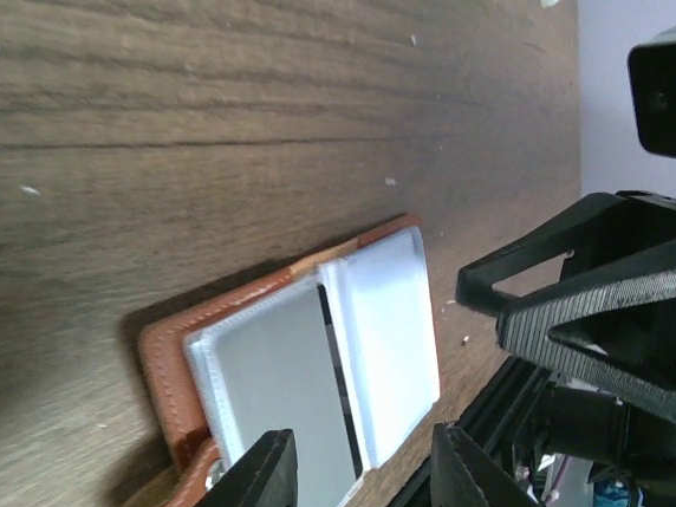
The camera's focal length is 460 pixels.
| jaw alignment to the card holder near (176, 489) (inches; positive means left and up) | [2, -1] |
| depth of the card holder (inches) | 5 |
